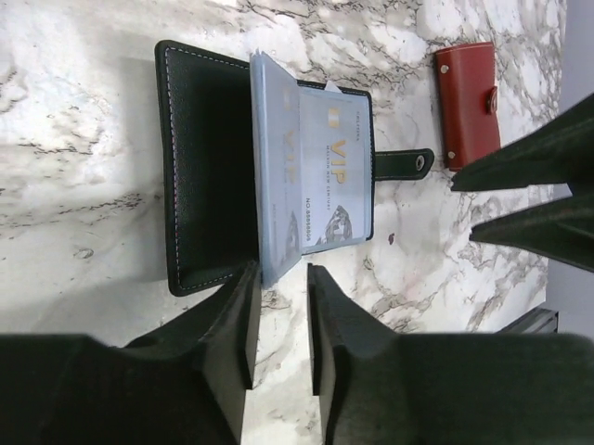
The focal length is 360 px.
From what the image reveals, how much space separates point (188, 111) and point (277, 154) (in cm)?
4.3

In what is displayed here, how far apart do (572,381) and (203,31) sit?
190mm

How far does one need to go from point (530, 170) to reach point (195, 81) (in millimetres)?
175

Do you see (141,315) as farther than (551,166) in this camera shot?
No

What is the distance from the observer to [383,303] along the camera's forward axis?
290 mm

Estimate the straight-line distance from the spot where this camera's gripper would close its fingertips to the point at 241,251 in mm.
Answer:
42

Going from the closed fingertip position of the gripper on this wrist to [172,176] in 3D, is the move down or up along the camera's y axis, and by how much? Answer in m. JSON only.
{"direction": "up", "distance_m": 0.040}

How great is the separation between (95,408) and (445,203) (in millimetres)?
349

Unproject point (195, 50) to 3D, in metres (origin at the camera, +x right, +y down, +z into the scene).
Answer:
(-0.046, -0.077, 0.157)

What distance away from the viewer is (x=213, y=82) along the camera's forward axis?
0.537 feet

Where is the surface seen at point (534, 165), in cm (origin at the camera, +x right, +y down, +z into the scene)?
(12.3, -3.2, 18.9)

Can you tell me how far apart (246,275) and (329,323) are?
49 millimetres

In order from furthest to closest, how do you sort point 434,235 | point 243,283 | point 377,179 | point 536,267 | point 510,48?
point 536,267 > point 510,48 > point 434,235 > point 377,179 > point 243,283

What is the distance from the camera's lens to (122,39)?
149 mm

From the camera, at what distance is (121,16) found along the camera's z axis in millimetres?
148

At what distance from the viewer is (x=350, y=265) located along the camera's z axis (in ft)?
0.847

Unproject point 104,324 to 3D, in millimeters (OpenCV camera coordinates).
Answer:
(-83, 42, 153)

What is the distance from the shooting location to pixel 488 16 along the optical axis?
1.235ft

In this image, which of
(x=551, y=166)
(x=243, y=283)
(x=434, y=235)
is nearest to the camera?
(x=243, y=283)

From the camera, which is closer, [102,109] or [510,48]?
[102,109]

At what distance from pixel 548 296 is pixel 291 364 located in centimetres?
59.1

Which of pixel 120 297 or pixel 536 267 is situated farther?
pixel 536 267

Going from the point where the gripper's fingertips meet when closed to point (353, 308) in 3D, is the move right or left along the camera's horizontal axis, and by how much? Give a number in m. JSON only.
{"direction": "right", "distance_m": 0.021}

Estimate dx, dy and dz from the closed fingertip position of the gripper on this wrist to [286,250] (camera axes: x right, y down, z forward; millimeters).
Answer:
(0, -8, 19)

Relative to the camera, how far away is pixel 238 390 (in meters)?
0.098

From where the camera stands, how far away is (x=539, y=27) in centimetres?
48.4

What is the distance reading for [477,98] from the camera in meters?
0.321
